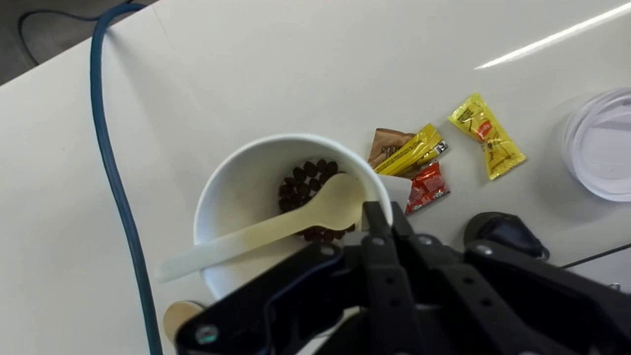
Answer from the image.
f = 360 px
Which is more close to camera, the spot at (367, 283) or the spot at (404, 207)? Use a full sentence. Of the spot at (404, 207) and the spot at (367, 283), the one nearer the lens is the spot at (367, 283).
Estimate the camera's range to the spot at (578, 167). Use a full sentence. From where the picture was taken, the spot at (578, 167) is about 31.0 centimetres away.
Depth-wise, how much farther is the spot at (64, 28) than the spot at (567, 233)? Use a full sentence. Relative to the spot at (567, 233), the spot at (64, 28) is further back by 83.8 centimetres.
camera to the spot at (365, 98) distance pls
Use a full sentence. The picture puts the spot at (365, 98) at a depth of 33.9 centimetres.
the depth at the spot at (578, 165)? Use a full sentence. The spot at (578, 165) lies at roughly 30.9 centimetres from the camera.
